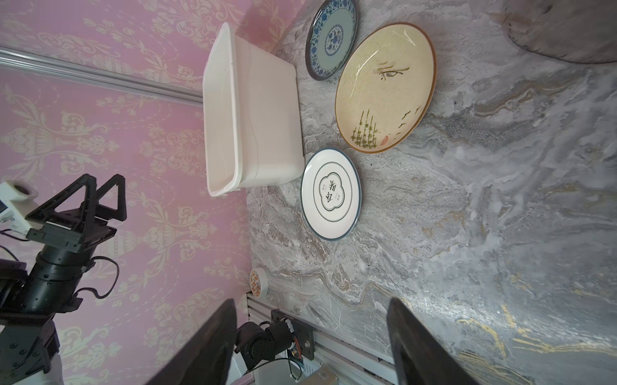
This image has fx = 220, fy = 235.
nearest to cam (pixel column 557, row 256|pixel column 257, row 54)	pixel column 557, row 256
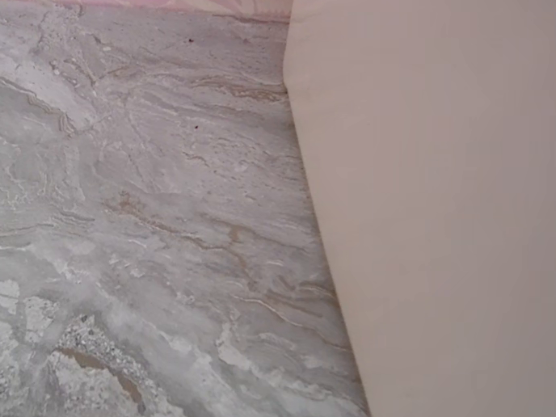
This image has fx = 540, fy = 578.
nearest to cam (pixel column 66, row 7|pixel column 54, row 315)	pixel column 54, row 315
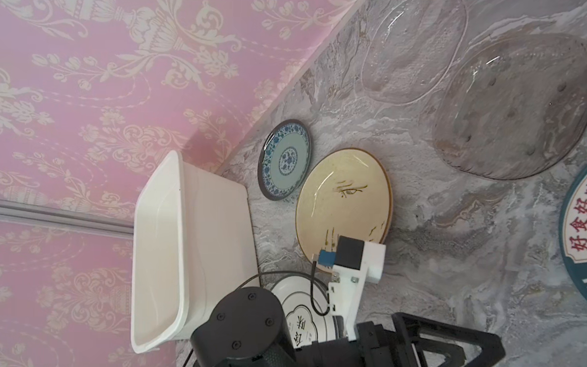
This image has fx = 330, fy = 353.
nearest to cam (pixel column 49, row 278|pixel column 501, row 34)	pixel column 501, row 34
